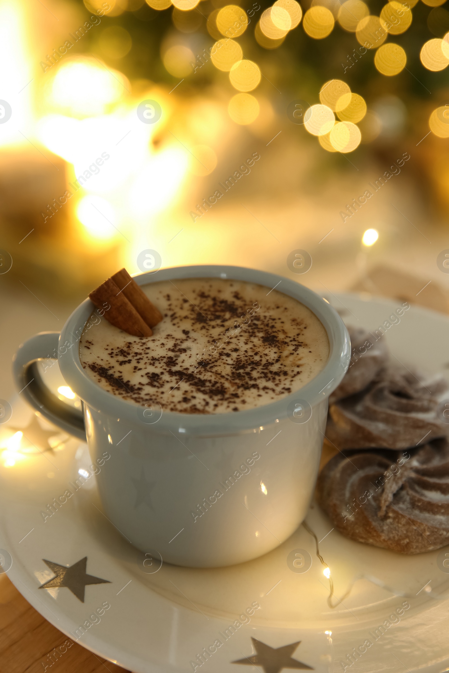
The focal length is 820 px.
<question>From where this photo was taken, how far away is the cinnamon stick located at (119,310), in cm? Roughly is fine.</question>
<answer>26 cm.</answer>
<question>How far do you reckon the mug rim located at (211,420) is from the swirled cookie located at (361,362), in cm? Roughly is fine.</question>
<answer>~9 cm</answer>
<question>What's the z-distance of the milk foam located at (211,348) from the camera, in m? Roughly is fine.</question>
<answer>0.26 m, roughly.</answer>
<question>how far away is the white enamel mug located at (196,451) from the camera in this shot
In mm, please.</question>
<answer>I'd estimate 227 mm.</answer>
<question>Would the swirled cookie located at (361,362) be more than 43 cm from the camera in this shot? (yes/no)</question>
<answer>no</answer>
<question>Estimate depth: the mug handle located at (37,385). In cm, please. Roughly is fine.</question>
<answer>Looks like 28 cm.</answer>
